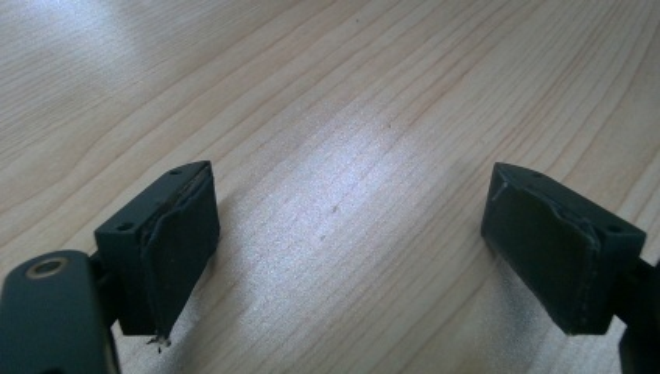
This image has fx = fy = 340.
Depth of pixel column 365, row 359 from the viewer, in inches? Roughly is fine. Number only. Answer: 4
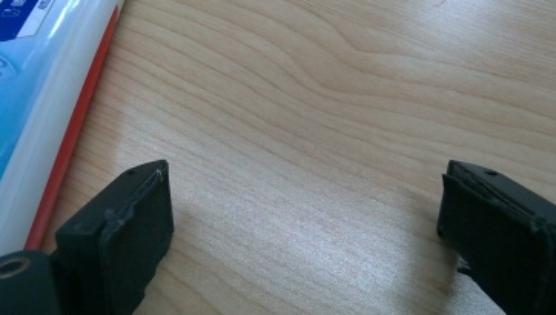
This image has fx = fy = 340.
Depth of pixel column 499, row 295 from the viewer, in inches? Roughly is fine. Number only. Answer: 3
